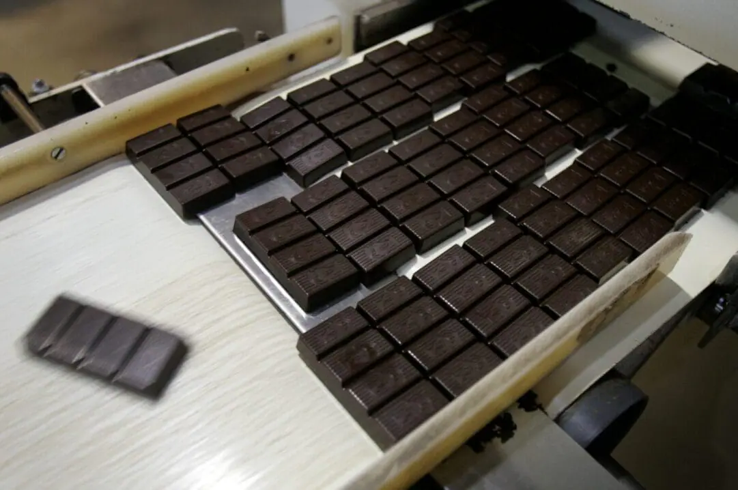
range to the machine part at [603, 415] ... 53.7 cm.
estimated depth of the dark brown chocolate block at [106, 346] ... 54.1 cm.
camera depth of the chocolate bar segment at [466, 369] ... 53.7 cm.
